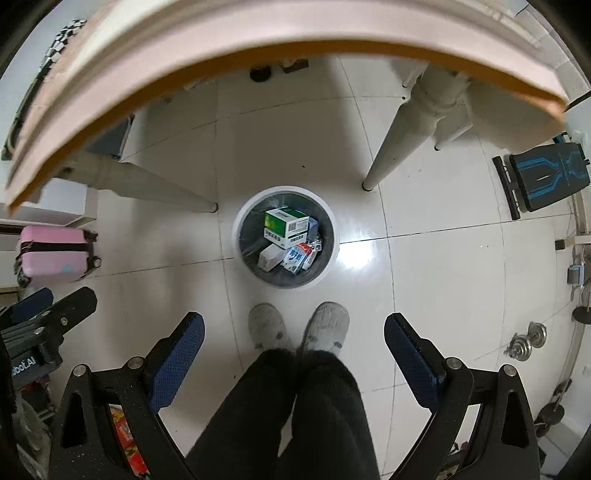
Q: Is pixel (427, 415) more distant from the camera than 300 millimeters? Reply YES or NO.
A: YES
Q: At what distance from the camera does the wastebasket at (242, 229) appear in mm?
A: Its depth is about 543 millimeters.
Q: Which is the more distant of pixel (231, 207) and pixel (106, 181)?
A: Pixel (231, 207) is deeper.
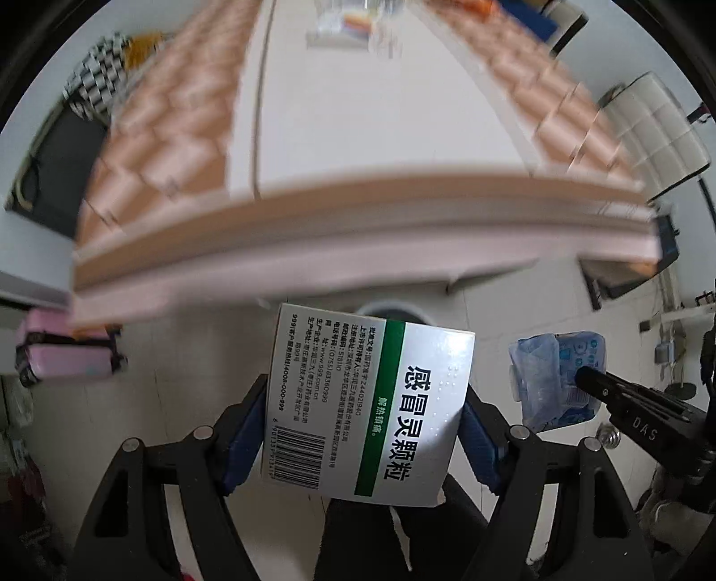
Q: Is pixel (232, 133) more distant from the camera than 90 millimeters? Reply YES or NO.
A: YES
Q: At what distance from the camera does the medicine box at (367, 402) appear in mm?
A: Its depth is about 92 millimeters.
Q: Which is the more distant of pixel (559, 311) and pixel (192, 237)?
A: Pixel (559, 311) is deeper.
